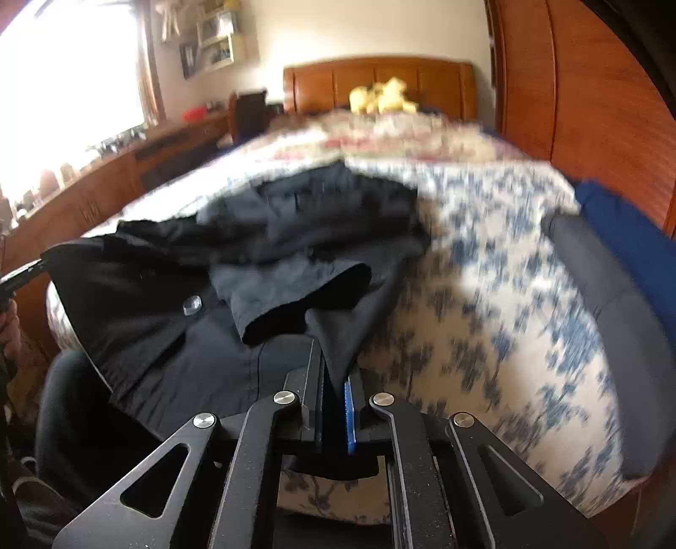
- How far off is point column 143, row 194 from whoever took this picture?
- About 115.1 centimeters.
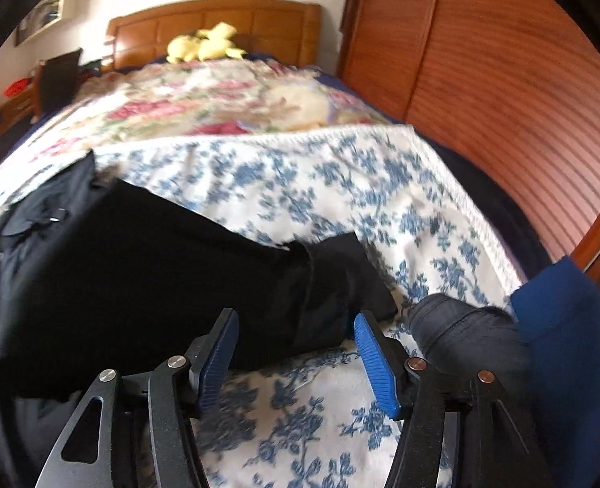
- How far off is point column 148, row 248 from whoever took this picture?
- About 14.7 centimeters.
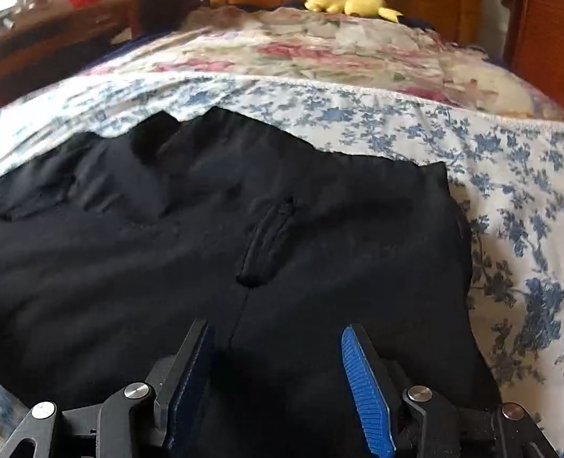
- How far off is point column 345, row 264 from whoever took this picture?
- About 18.0 centimeters.
